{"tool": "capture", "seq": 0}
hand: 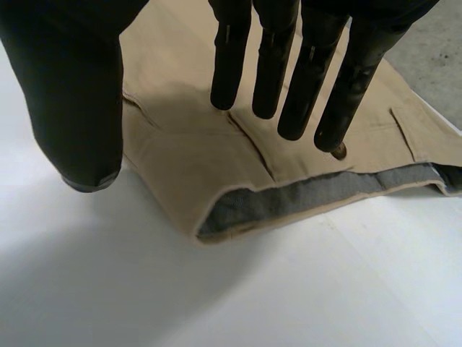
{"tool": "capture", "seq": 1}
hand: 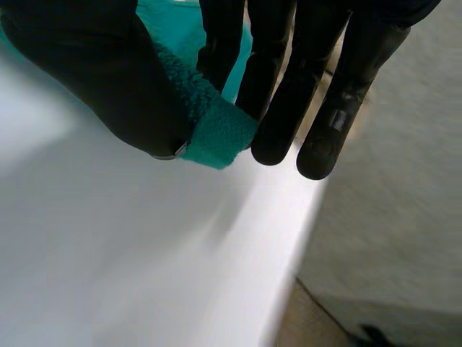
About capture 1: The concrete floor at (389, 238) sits eighty-eight centimetres from the camera.
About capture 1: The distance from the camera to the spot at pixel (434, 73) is fifty-eight centimetres.
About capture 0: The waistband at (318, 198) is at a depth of nineteen centimetres.
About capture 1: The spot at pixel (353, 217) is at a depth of eighty-nine centimetres.
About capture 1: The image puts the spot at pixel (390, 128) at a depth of sixty-nine centimetres.
